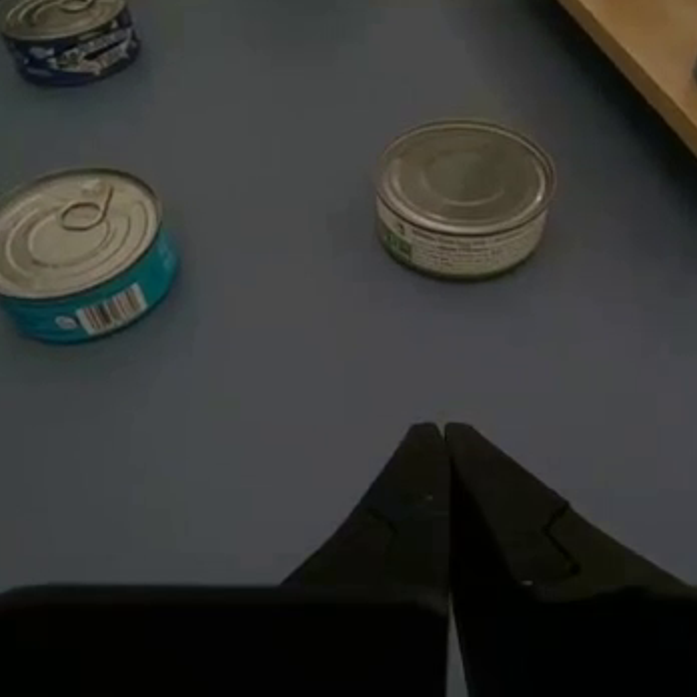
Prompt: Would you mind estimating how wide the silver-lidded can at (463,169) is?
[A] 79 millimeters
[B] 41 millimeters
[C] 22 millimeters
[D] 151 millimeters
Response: A

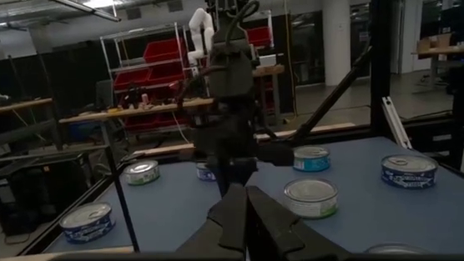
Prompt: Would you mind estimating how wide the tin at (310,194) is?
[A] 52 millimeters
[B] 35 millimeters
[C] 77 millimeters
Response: C

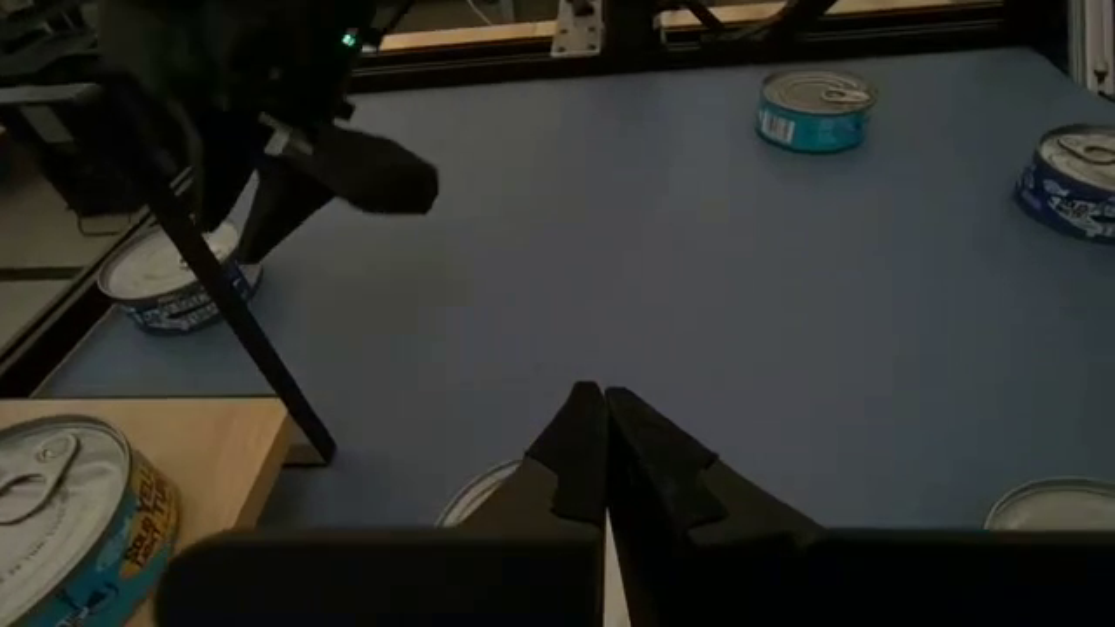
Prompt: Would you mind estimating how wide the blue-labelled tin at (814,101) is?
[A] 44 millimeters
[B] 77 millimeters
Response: B

